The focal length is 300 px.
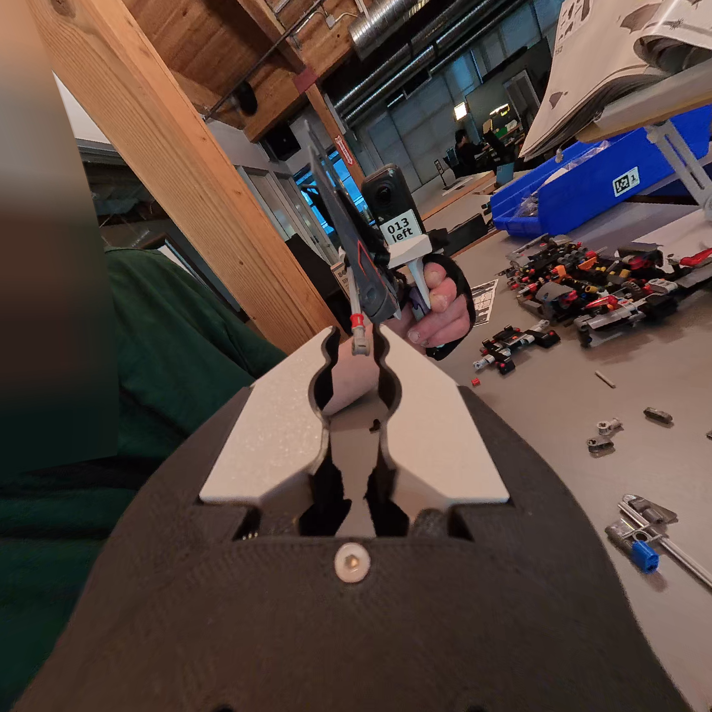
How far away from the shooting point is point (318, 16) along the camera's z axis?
4.04 metres

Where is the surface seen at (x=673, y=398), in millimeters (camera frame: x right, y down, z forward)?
(240, 32, 226)

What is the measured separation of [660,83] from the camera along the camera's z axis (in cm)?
26.9

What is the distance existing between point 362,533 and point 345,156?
559.0 cm

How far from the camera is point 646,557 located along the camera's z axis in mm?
156

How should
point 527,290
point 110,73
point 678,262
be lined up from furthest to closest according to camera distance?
point 110,73
point 527,290
point 678,262

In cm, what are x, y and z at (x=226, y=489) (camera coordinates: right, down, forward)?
(-2.8, 2.9, 6.4)

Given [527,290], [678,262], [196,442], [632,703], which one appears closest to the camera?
[632,703]

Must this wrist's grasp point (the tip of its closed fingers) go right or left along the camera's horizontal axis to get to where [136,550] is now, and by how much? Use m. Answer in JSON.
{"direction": "left", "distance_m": 0.040}

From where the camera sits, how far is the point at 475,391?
35.3 centimetres

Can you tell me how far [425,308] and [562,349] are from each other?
169 mm

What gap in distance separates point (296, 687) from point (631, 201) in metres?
0.76

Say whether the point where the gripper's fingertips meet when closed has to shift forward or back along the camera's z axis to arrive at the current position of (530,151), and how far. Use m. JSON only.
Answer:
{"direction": "forward", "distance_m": 0.299}

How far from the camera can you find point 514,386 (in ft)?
1.06

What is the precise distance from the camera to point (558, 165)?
0.68 m

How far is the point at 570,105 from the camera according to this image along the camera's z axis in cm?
35.9

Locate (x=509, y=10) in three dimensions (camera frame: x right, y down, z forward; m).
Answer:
(2.571, -5.779, 4.997)

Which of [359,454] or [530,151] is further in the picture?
[530,151]

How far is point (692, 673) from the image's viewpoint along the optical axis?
0.13m

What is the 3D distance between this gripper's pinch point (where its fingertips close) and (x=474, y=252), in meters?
0.75

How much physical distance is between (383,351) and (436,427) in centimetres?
4.3

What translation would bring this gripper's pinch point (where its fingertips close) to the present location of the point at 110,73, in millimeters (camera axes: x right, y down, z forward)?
(-550, -618, 517)

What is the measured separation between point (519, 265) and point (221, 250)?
2.448 feet

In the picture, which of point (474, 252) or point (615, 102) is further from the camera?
point (474, 252)

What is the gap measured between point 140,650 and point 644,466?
277 millimetres

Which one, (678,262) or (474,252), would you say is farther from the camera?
(474,252)

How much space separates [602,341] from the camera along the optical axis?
30.8 cm
